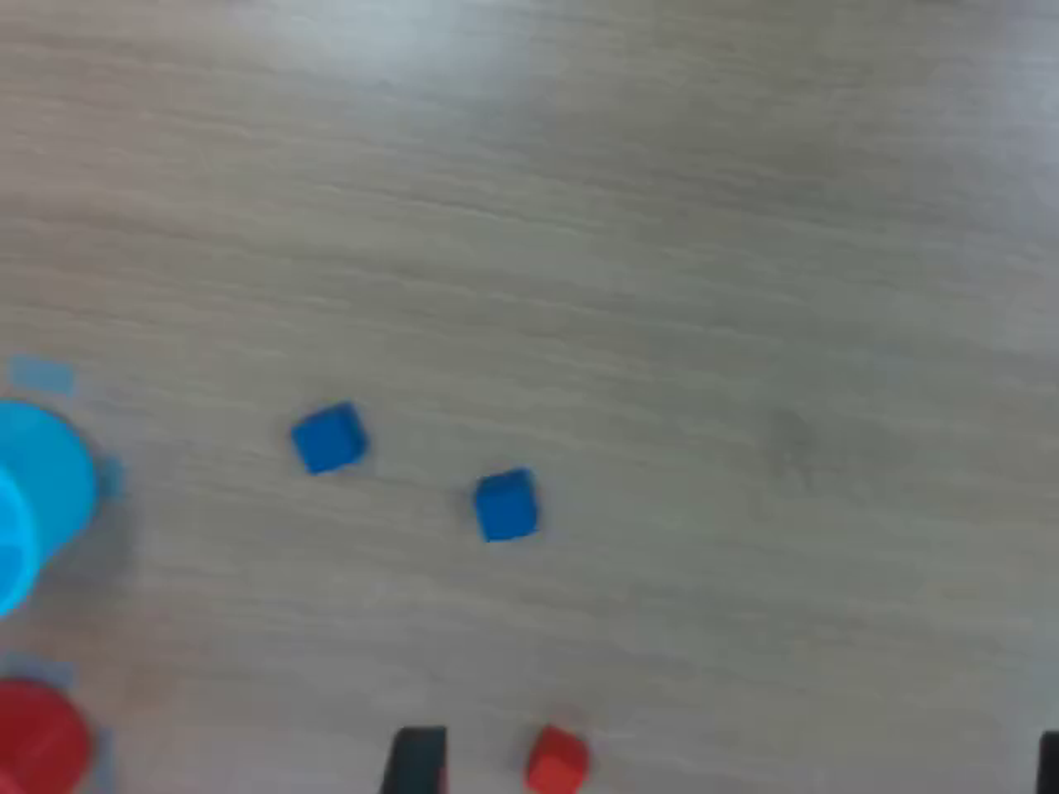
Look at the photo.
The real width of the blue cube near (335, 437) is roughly three centimetres.
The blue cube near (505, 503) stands three centimetres high.
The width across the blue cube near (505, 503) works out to three centimetres.
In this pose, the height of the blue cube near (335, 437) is three centimetres.
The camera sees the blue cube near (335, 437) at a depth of forty-nine centimetres.
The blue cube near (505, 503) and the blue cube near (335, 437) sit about nine centimetres from each other.
